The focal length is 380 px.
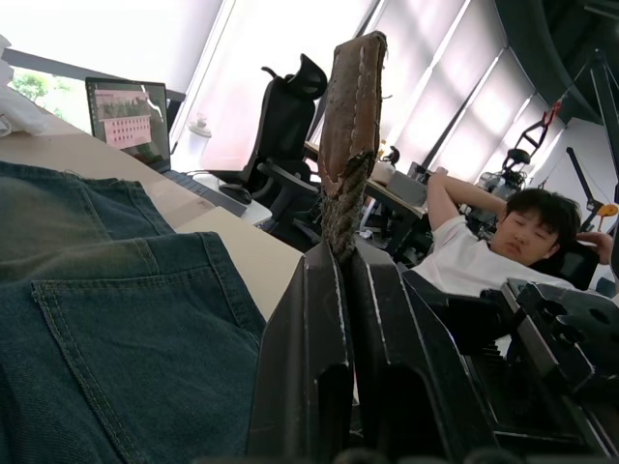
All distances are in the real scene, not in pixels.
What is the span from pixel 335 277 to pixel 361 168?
2.6 cm

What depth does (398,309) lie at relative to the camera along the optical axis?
0.07m

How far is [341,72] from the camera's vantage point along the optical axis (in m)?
0.10

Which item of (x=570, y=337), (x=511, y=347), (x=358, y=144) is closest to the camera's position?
(x=358, y=144)

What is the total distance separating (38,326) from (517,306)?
0.831 feet

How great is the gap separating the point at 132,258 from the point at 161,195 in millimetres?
217

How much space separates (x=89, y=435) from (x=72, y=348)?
0.06 meters

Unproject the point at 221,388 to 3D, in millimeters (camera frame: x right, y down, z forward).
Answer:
(-59, 109, 262)

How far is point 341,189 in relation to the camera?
8.6cm

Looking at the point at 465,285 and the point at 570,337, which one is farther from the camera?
the point at 465,285

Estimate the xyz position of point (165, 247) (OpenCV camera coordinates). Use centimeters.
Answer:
(-12.7, 1.6, 34.0)

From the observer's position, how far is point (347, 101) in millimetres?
93

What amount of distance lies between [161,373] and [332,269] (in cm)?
21.3

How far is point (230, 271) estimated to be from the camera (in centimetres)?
36.1

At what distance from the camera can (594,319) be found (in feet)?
0.43

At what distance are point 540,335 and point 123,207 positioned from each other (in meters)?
0.41

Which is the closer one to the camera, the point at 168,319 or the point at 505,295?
the point at 505,295

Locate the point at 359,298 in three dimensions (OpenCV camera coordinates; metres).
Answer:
(0.010, 0.013, 0.074)

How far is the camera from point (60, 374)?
0.20 metres

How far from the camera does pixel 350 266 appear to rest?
0.280 ft

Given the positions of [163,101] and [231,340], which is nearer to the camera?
[231,340]

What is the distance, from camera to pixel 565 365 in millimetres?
115

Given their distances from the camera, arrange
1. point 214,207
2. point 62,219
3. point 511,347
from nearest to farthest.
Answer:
point 511,347 → point 62,219 → point 214,207
